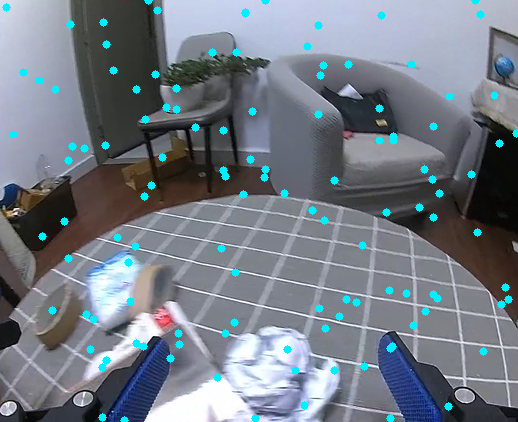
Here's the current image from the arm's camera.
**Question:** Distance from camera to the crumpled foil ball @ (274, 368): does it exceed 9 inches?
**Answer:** no

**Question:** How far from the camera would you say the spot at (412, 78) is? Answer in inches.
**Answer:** 43.3

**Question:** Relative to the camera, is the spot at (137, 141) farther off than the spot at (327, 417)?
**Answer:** yes

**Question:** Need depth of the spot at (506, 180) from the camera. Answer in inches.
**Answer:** 40.5

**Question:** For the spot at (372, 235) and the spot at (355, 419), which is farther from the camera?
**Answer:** spot at (372, 235)

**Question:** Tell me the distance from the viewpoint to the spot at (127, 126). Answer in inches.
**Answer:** 92.5

